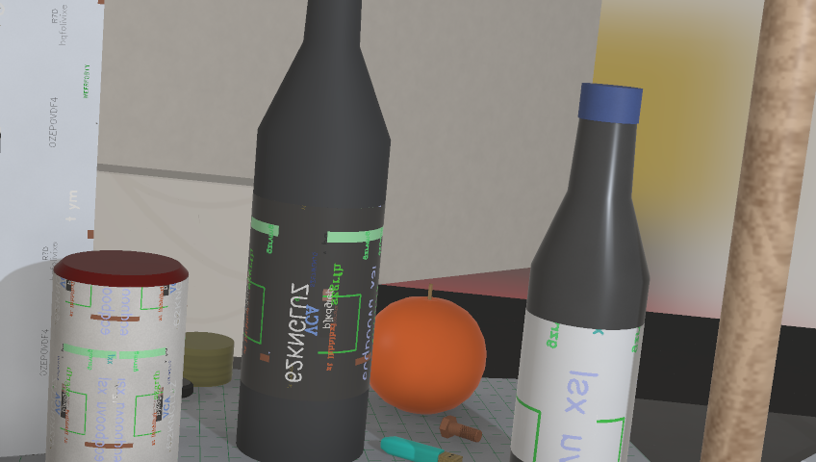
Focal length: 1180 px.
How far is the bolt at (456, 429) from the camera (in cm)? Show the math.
Actual size ≈ 2.7 cm
Edge pixels: (441, 424), (480, 437)
Size in the image = √((480 − 441)² + (437 − 424)²) = 41 px
Distance = focal length × actual size ÷ size in the image = 1180 × 2.7 ÷ 41 = 77.7 cm
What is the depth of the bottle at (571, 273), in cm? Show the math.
Actual size ≈ 5.8 cm
Edge pixels: (530, 269), (648, 283)
Size in the image = √((648 − 530)² + (283 − 269)²) = 119 px
Distance = focal length × actual size ÷ size in the image = 1180 × 5.8 ÷ 119 = 57.5 cm
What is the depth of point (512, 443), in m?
0.61
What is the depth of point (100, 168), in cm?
297.5
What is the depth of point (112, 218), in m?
2.95
